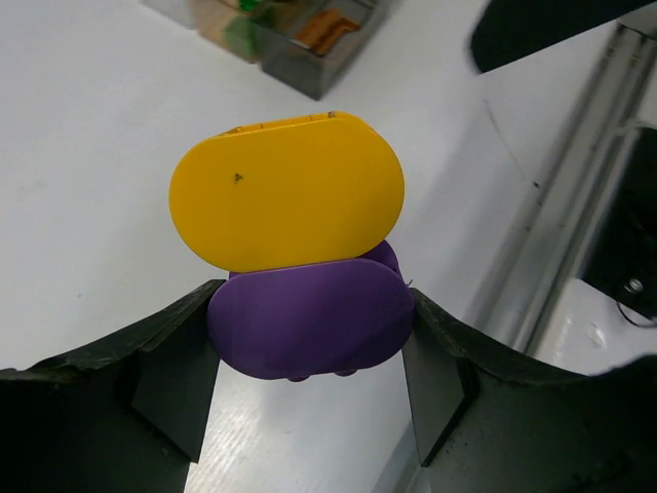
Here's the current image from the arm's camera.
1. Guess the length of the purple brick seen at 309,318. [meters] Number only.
0.064
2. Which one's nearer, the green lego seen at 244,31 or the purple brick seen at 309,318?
purple brick
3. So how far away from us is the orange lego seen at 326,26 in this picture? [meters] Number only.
0.411
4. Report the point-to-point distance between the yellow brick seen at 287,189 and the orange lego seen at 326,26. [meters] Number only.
0.371
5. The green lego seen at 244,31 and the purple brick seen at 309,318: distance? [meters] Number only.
0.348
